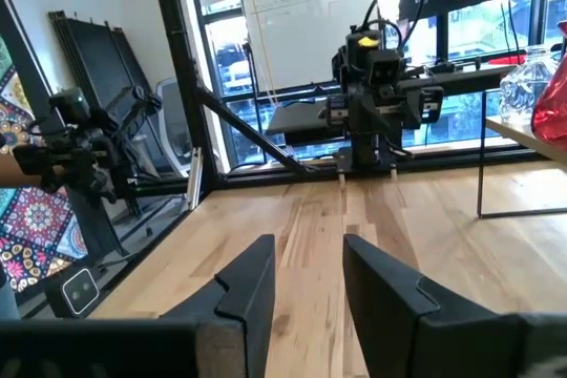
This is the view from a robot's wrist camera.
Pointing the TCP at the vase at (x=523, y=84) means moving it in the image up.
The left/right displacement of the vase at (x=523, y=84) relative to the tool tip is 25 centimetres right.
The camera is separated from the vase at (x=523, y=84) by 37 centimetres.
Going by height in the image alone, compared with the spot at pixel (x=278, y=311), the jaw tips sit higher.
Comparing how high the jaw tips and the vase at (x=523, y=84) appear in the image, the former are lower.
